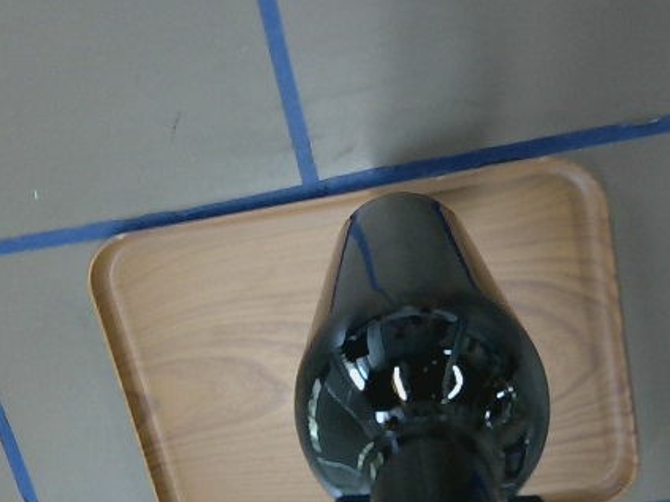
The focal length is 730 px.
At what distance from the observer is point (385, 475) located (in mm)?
159

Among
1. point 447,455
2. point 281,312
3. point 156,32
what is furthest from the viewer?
point 281,312

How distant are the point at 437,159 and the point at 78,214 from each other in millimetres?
220

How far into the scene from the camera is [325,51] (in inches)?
16.21

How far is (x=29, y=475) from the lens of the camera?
51.3 centimetres

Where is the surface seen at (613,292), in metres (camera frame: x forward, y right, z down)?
(0.416, 0.162, 0.024)

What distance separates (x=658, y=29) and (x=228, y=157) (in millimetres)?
247

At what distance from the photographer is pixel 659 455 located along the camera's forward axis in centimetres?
44.1

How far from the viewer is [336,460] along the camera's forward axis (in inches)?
7.46

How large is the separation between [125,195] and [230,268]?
0.248ft

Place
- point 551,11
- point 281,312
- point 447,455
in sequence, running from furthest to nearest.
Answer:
1. point 281,312
2. point 551,11
3. point 447,455

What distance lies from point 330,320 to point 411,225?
82mm

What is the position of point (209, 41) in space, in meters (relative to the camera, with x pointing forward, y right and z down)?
(0.420, -0.070, -0.117)

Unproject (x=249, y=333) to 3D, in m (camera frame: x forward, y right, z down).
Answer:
(0.460, -0.053, 0.051)

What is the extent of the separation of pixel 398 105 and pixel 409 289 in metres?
0.230

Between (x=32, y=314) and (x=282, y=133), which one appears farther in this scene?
(x=32, y=314)

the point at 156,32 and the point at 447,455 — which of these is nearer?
the point at 447,455

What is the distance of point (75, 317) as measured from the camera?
0.476 m

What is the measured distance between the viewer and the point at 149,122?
0.437 m

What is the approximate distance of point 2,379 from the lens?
1.626ft

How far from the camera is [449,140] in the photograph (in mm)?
413

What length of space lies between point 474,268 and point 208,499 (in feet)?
1.090
